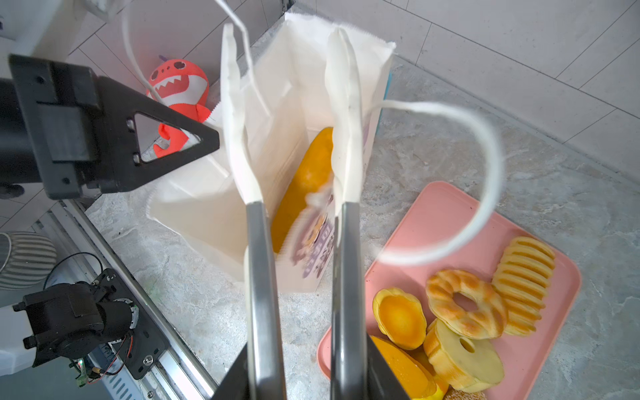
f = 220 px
**From where this photo was taken, how far away is the ridged loaf at x=524, y=273?
(1) 20.0 cm
(2) 57.4 cm
(3) 33.9 cm**
3

**Which of the pink tray at x=450, y=207 or the tart at x=399, y=316 is the shorter distance from the camera?
(1) the tart
(2) the pink tray**
1

**At what distance from the camera does the red shark toy at x=177, y=86 appear?
(1) 45.1 cm
(2) 13.8 cm
(3) 30.4 cm
(4) 20.5 cm**
1

**What depth would a depth sensor at the camera report for pixel x=260, y=362?
(1) 4.2 cm
(2) 6.4 cm
(3) 2.8 cm
(4) 9.6 cm**
2

**Camera-to-pixel x=428, y=152 range?
(1) 15.2 cm
(2) 45.0 cm
(3) 26.1 cm**
2

**Can you tell if pixel x=534, y=48 is more than 20 cm away from the camera?
(1) No
(2) Yes**
2

**From where the camera sits, does pixel x=502, y=237 lie nearer than pixel x=495, y=97?
(1) No
(2) Yes**
2

**Pixel x=575, y=173: less than 70 cm from camera?
(1) Yes
(2) No**
1

